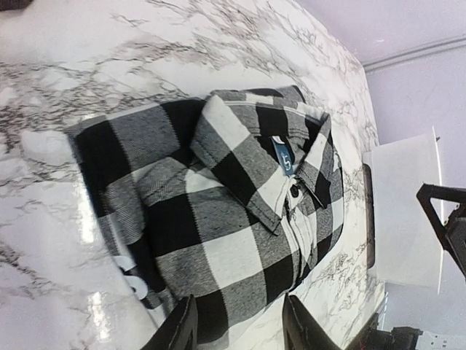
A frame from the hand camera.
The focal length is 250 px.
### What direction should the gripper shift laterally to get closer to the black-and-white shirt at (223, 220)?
left

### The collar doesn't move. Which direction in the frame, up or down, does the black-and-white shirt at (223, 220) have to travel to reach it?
up

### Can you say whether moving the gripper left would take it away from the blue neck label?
yes

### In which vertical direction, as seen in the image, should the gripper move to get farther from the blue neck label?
down

